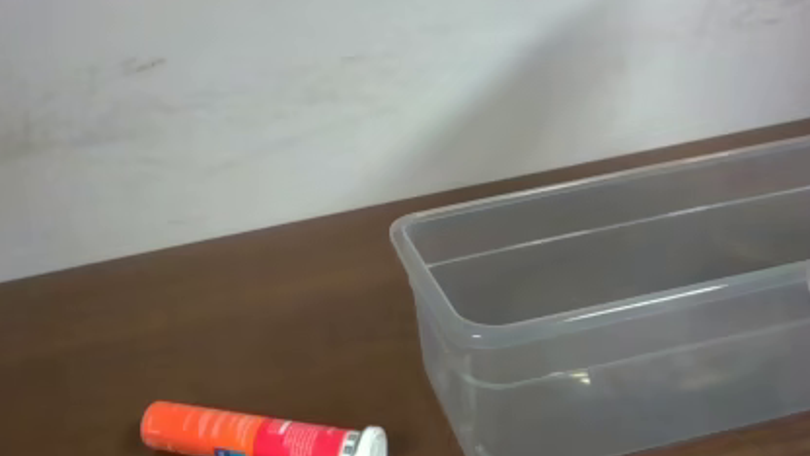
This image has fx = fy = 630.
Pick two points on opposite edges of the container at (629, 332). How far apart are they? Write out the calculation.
Actual span ≈ 16.0 cm
Edges: (672, 162), (727, 430)
Span in pixels = √((727 - 672)² + (430 - 162)²) = 274 px
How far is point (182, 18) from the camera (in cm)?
54.2
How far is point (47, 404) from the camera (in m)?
0.427
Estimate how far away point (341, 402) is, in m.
0.387
